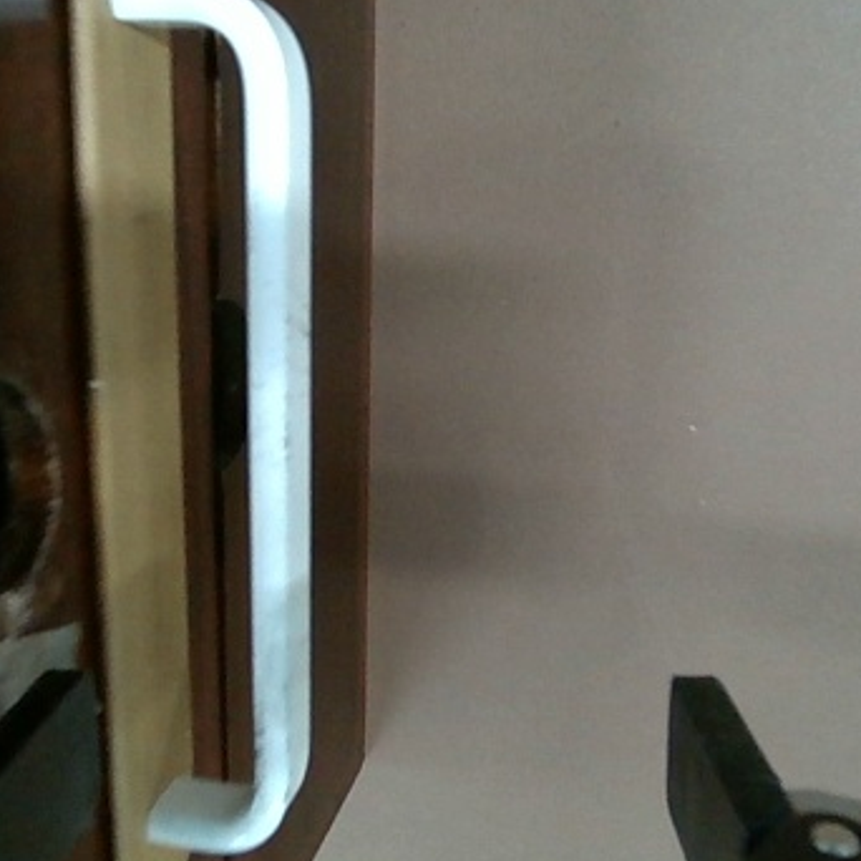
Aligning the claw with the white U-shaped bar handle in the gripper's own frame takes 3.8 cm left and 3.1 cm down.
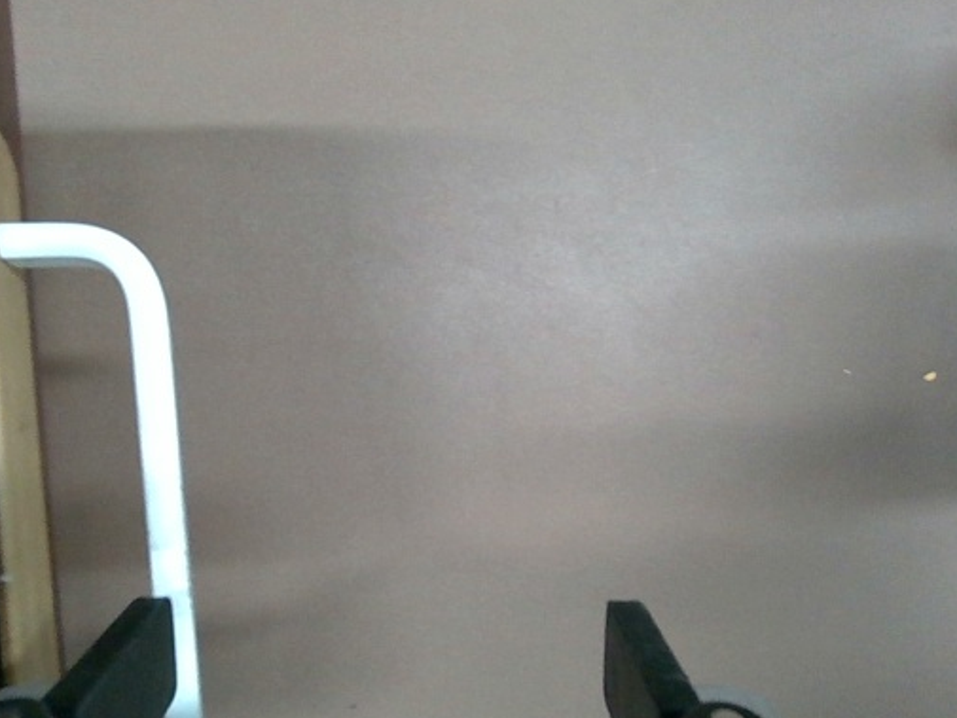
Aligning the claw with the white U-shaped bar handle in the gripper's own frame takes 7.0 cm left and 8.9 cm up.
